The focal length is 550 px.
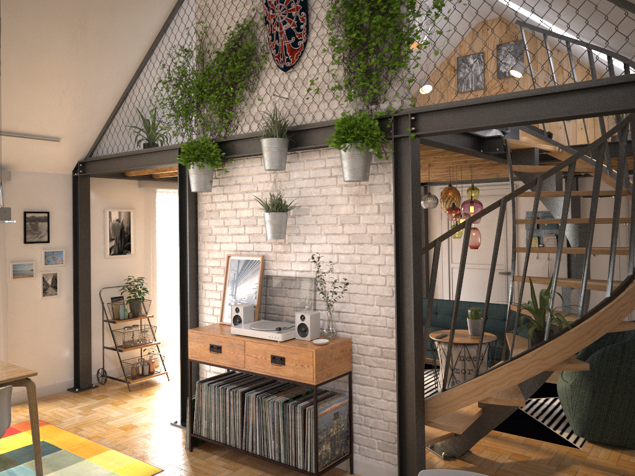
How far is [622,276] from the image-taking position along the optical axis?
23.2 ft

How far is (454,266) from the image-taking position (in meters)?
8.45

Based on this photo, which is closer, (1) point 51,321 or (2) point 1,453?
(2) point 1,453

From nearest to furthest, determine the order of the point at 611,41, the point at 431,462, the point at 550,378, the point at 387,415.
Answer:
1. the point at 387,415
2. the point at 431,462
3. the point at 611,41
4. the point at 550,378

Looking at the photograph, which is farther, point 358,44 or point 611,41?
point 611,41

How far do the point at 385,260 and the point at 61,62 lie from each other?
3.44 meters

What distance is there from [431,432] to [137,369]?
139 inches

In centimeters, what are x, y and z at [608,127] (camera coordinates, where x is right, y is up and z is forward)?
(380, 113, 717)

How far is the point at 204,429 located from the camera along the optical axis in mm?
4244

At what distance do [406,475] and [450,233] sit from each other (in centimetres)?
163

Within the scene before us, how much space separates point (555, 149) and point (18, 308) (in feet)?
18.2

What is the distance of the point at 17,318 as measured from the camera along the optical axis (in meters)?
5.62

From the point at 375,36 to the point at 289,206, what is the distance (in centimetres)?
142

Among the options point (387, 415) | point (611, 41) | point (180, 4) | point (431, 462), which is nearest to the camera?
point (387, 415)

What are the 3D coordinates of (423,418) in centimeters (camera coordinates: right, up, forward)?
(70, -135, 363)

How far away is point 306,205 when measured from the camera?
422 cm

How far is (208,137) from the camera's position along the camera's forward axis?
15.3 feet

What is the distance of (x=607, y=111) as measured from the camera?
289 cm

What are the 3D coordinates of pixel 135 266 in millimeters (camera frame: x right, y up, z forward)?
(-2234, -633, 6744)

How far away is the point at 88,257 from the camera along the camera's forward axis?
608cm

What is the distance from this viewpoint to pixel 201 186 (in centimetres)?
460

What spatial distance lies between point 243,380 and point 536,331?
2196 mm

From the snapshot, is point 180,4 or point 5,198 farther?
point 5,198
